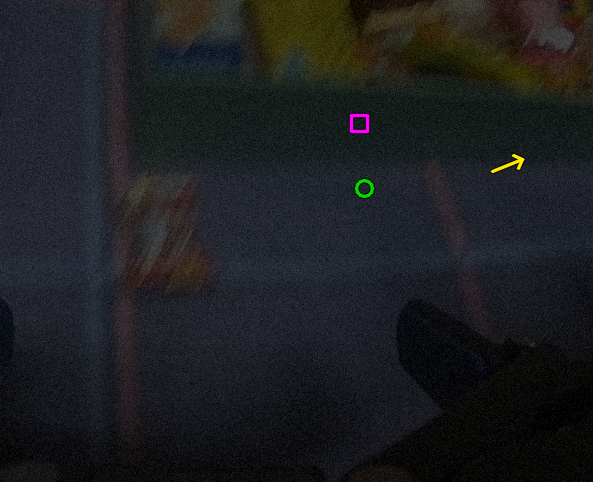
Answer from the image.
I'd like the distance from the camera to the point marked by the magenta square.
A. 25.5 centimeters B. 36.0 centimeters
A
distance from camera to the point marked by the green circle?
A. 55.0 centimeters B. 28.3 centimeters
B
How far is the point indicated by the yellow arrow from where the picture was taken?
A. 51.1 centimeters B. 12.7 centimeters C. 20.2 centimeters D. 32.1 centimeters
D
